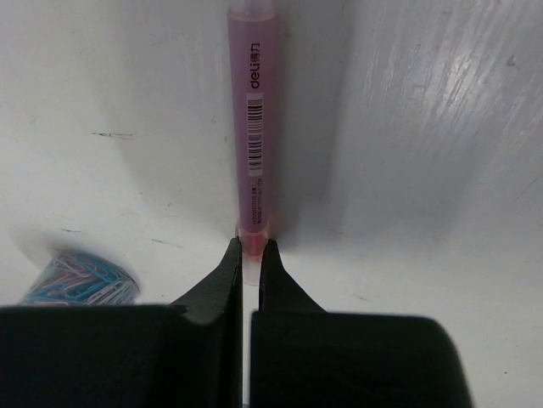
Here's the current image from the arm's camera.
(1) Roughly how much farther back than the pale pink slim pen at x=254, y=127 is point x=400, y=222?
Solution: 0.023 meters
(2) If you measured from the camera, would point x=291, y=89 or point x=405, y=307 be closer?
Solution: point x=291, y=89
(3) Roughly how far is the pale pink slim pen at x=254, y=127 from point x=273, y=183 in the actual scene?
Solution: 0.026 meters
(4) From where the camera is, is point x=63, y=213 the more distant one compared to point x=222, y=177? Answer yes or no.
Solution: yes
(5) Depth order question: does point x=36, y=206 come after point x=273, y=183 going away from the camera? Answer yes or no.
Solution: yes
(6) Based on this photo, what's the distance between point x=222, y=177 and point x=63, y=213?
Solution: 0.099 meters
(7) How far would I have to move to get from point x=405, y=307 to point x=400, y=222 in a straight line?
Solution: 0.064 meters
